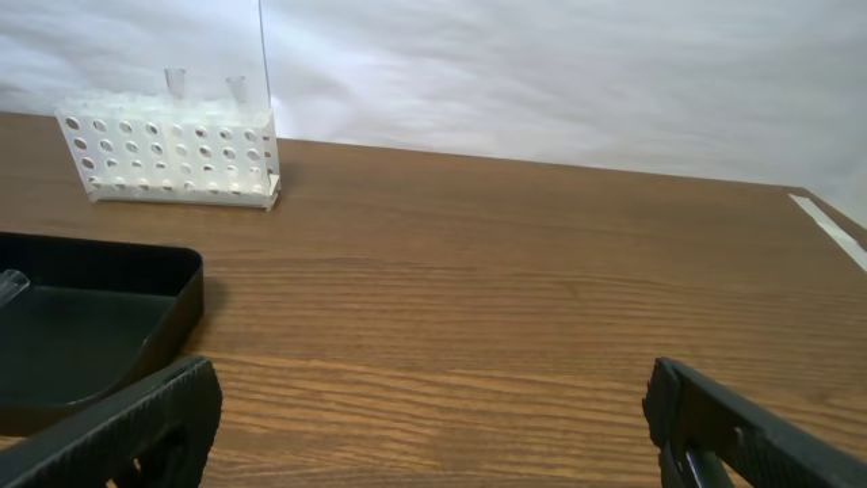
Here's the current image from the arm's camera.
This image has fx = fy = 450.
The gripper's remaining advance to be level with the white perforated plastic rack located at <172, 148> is 0.342 m.
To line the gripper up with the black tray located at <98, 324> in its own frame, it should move 0.240 m left and 0.122 m down.
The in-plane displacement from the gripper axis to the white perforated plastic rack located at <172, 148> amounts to 0.256 m left and 0.043 m down.
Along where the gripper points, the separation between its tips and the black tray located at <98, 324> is 0.171 m.
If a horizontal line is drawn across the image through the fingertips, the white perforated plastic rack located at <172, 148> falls above it.
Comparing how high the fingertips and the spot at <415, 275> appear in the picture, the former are lower.
